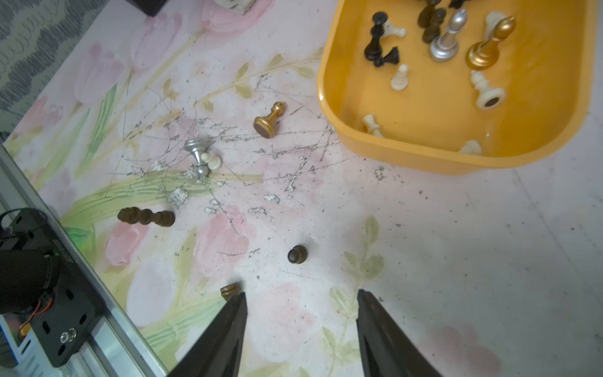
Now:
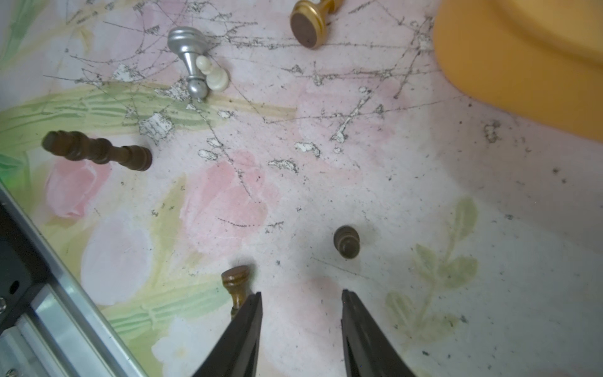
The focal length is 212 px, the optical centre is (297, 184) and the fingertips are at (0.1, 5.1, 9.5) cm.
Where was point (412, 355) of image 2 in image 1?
[350, 331]
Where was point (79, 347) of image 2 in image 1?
[124, 361]
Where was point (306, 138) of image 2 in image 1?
[270, 192]
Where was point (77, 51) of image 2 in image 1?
[129, 156]
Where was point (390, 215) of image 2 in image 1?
[325, 234]
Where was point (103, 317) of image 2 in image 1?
[141, 335]
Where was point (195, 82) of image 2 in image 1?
[201, 167]
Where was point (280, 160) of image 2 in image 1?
[255, 208]
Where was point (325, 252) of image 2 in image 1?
[288, 265]
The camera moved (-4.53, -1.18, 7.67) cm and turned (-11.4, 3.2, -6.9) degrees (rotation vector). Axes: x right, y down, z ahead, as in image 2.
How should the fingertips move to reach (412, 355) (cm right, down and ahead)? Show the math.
Same point in image 1: (350, 331)
Lens distortion: small
With the camera's turn undone = (350, 331) rotated by (11.4, -3.2, 6.9) degrees = (319, 278)
Parallax in x = 319 - 412 = -93 px
Pixels from centre = 319 - 297 = 22 px
Depth = (focal length * move right - pixels from centre * move ahead) / parallax = (212 * (-4.53) - 22 * 7.67) / (-93) = (-960.36 - 168.74) / (-93) = -1129.1 / (-93) = 12.1 cm
Right of the camera ~ 6.5 cm
Down from the camera ~ 9.1 cm
Offset = (right, down, depth) - fingertips = (6.5, 9.1, 12.1) - (0.1, 5.1, 9.5) = (6.4, 4.0, 2.6) cm
Between the fingers? no
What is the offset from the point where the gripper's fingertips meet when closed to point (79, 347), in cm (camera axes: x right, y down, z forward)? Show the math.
Same point in image 1: (124, 361)
Lens distortion: small
With the camera's turn undone = (124, 361) rotated by (11.4, -3.2, 6.9) degrees = (110, 285)
Parallax in y = 285 - 347 = -62 px
Pixels from centre = 285 - 184 = 101 px
Depth = (focal length * move down - pixels from centre * move ahead) / parallax = (212 * (-1.18) - 101 * 7.67) / (-62) = (-250.16 - 774.67) / (-62) = -1024.83 / (-62) = 16.5 cm
Right of the camera ~ -17.1 cm
Down from the camera ~ 12.0 cm
Offset = (right, down, depth) - fingertips = (-17.1, 12.0, 16.5) - (0.1, 5.1, 9.5) = (-17.2, 6.9, 7.0) cm
Between the fingers? no
